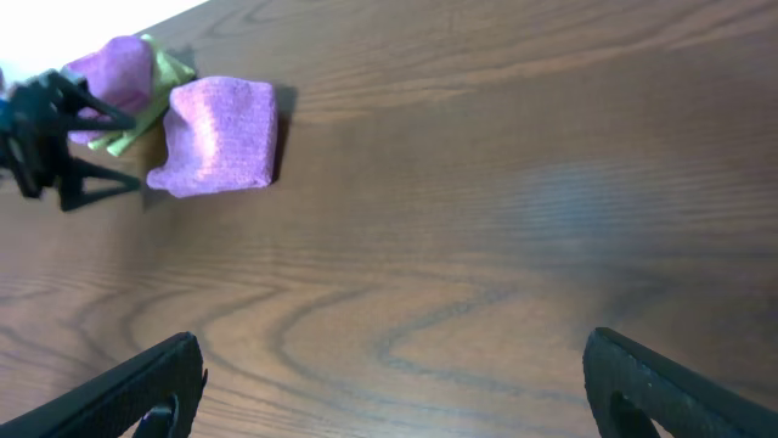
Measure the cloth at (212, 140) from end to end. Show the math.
Real span ≈ 12.1 cm
Edge pixels: (208, 192), (219, 77)
Span in pixels = √((219 - 208)² + (192 - 77)²) = 116 px
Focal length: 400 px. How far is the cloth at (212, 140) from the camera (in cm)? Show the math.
Distance from the camera = focal length · real span / span in pixels = 400 · 12.1 / 116 = 41.7 cm
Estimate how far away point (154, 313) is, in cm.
40.0
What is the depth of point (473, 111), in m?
0.34
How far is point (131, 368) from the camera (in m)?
0.08
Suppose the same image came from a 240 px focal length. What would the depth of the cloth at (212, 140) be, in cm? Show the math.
Distance from the camera = focal length · real span / span in pixels = 240 · 12.1 / 116 = 25.0 cm
